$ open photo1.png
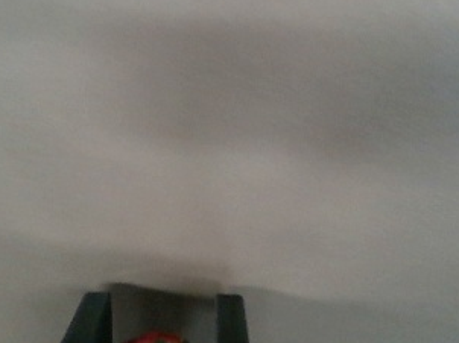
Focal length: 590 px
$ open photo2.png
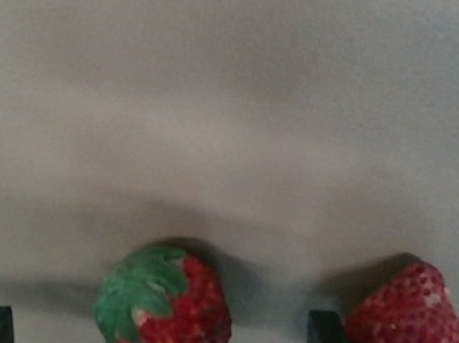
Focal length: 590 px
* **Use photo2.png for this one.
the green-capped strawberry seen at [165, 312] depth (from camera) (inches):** 5.6
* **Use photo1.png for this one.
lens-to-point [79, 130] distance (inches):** 5.9
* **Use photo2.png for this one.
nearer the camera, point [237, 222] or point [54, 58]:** point [54, 58]
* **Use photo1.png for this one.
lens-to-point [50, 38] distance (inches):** 5.6
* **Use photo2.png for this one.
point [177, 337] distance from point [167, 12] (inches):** 3.0
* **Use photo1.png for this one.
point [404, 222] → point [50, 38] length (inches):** 4.0
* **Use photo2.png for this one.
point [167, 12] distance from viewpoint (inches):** 5.2
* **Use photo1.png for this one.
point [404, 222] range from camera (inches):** 6.2
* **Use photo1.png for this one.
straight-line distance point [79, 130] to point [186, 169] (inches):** 1.2
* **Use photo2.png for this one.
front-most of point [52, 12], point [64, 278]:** point [52, 12]
